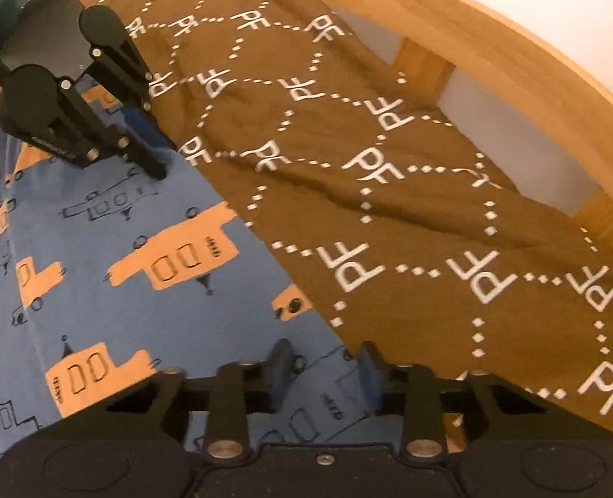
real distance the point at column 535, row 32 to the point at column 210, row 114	266 mm
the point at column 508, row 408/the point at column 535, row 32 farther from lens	the point at column 535, row 32
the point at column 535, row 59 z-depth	190 mm
